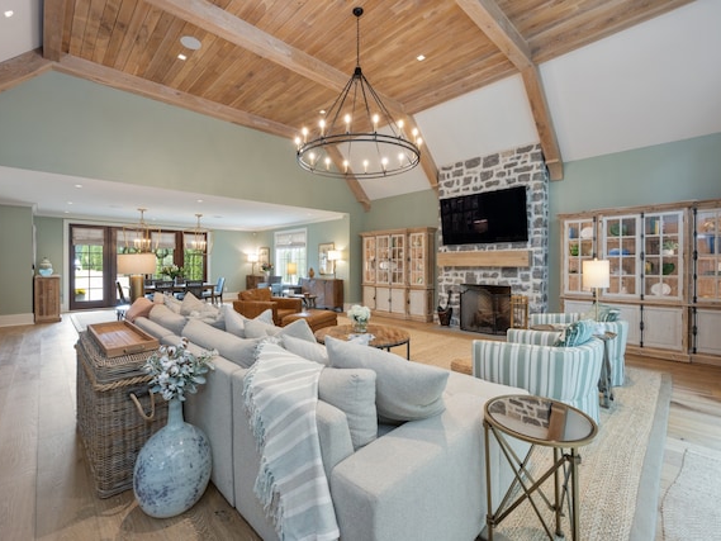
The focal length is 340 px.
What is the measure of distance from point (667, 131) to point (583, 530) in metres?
5.43

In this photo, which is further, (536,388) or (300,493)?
(536,388)

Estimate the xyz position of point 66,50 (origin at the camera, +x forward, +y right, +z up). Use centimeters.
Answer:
(427, -389, 291)

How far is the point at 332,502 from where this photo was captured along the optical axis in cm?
117

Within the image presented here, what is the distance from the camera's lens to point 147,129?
526cm

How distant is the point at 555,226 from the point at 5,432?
7.23 metres

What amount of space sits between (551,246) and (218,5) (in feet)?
19.3

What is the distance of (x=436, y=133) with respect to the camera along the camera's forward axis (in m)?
6.42

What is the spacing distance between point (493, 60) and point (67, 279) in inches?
418

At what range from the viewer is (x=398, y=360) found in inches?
60.1

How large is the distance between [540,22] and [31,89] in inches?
259

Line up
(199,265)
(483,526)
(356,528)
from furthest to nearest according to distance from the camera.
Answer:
1. (199,265)
2. (483,526)
3. (356,528)

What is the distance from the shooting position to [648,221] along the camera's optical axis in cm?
481

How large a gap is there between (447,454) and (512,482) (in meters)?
0.70

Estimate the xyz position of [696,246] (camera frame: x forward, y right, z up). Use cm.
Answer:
(451, 429, 31)

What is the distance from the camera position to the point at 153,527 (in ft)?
5.40

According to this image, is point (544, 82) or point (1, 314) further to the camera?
point (1, 314)

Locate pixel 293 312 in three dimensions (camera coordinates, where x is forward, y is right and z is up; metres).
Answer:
(6.16, -1.25, -0.77)

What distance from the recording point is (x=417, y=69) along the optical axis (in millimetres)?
4930

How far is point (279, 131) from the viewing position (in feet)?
22.0

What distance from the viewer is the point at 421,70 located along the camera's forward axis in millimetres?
4972

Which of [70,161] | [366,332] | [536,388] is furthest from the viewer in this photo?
[70,161]

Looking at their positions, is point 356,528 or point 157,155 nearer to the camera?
point 356,528
